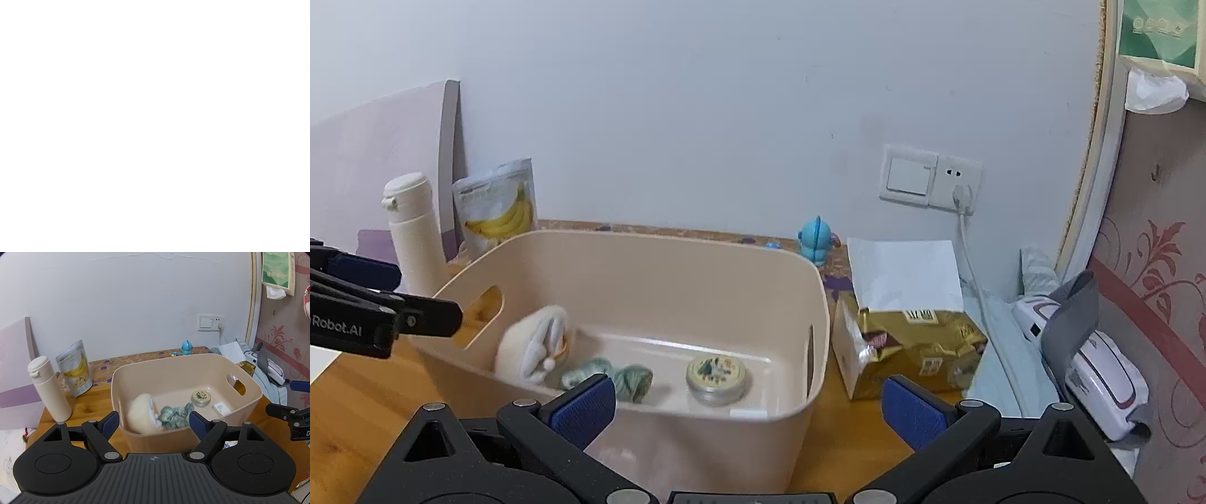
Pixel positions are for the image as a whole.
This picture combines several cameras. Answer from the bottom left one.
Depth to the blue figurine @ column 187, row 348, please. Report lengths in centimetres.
61.2
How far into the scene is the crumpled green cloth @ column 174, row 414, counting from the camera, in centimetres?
33.0
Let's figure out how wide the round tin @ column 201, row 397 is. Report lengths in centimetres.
5.5
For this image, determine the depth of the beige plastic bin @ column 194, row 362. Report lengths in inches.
15.2
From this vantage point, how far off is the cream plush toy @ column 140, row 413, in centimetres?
29.7
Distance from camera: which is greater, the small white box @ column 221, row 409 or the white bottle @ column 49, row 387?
small white box
